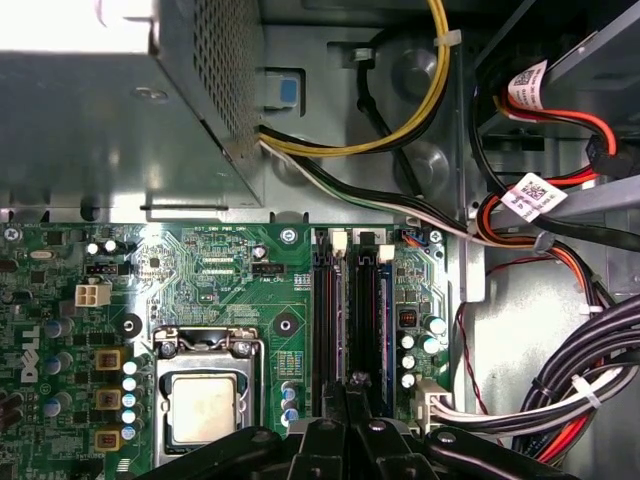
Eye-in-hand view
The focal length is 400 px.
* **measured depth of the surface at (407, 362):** 0.18 metres
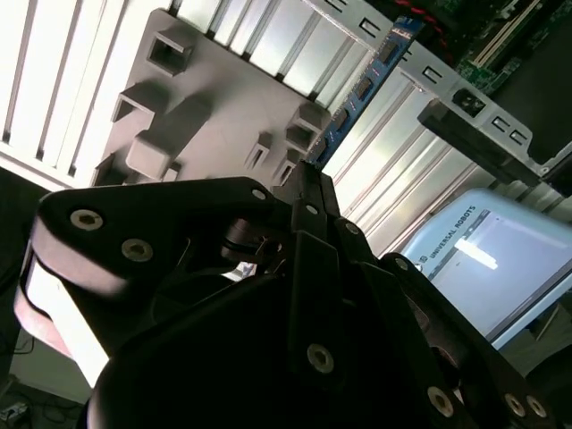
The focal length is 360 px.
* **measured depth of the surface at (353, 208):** 0.44 metres
